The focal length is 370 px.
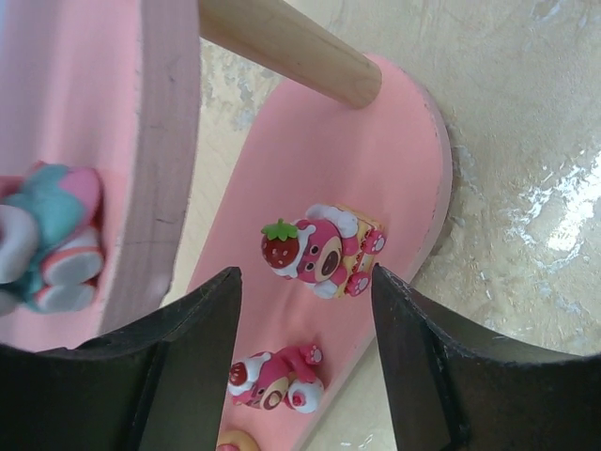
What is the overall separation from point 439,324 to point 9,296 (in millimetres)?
95

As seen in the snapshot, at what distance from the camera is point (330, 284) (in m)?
0.209

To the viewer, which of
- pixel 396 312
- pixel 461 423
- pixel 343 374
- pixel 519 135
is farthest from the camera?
pixel 343 374

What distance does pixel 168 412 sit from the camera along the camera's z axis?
0.075m

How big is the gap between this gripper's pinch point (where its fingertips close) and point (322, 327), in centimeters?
11.4

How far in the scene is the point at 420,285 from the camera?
238mm

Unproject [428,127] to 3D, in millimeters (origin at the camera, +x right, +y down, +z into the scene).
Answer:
(68, -58, 206)

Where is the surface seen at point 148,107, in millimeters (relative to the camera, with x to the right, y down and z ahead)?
(-34, -27, 79)

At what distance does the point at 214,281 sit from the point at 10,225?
0.062 meters

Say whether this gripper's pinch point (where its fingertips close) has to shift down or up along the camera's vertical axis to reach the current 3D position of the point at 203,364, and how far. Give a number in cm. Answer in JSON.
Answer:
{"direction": "down", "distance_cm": 1.8}

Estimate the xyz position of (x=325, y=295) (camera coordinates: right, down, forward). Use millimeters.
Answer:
(10, 37, 212)

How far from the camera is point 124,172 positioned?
0.079 metres

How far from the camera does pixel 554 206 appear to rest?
0.625 feet

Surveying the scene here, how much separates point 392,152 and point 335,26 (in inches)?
5.36

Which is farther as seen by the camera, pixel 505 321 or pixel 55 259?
pixel 505 321

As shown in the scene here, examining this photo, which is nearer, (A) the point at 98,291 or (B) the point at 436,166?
(A) the point at 98,291

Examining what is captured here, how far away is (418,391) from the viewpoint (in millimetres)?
87

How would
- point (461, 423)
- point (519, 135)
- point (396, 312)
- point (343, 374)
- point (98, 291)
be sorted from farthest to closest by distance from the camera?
point (343, 374), point (519, 135), point (396, 312), point (98, 291), point (461, 423)

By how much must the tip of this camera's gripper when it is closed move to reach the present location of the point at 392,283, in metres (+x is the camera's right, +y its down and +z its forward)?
(0.029, -0.001, -0.027)

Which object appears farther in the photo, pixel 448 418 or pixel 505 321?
pixel 505 321

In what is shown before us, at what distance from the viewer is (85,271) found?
82 millimetres

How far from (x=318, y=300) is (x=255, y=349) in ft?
0.263

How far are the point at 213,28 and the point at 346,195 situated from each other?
0.128 meters

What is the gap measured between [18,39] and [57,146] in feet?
0.220

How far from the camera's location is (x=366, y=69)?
21.4 cm

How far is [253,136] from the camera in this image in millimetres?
308

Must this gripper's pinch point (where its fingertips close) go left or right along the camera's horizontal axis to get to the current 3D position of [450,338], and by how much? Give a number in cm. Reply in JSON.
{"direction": "right", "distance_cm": 3.1}
